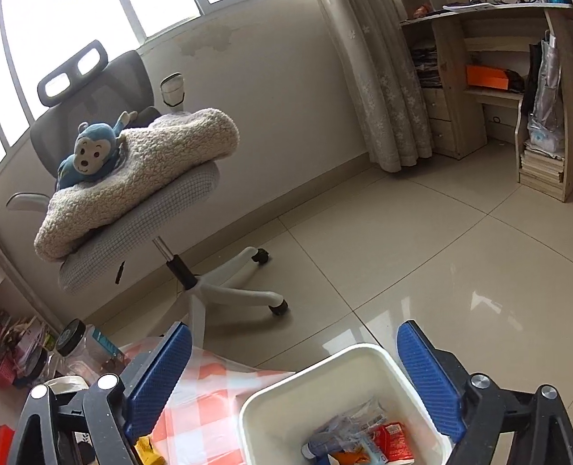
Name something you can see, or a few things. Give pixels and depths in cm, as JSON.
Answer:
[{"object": "bin", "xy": [309, 388], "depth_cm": 34.7}]

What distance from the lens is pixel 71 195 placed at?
469 millimetres

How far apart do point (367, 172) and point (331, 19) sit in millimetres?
805

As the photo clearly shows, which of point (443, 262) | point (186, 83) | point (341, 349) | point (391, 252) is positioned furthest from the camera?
point (186, 83)

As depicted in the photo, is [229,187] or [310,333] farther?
[229,187]

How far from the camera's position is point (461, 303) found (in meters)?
0.585

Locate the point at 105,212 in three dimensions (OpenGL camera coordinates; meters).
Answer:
(-0.372, 0.047, -0.478)

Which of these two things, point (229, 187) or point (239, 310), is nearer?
point (239, 310)

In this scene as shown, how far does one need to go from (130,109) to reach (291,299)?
0.869 metres

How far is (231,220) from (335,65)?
0.943 metres

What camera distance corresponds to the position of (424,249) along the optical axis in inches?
31.24

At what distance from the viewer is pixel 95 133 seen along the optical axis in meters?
0.471

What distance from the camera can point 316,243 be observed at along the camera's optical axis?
1068 mm

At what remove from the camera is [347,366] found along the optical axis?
0.345m

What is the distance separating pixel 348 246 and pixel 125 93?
3.276ft

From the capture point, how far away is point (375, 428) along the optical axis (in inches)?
13.90

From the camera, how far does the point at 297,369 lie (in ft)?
2.110

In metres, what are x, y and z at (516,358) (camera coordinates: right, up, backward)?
(0.502, -0.267, -0.395)
